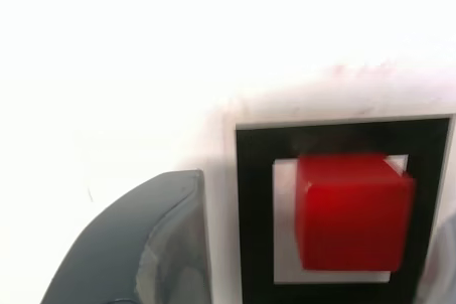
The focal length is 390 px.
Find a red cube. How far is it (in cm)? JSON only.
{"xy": [354, 200], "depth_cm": 15.5}
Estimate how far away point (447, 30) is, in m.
0.160
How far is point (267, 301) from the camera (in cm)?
22.4
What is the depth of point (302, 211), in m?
0.167
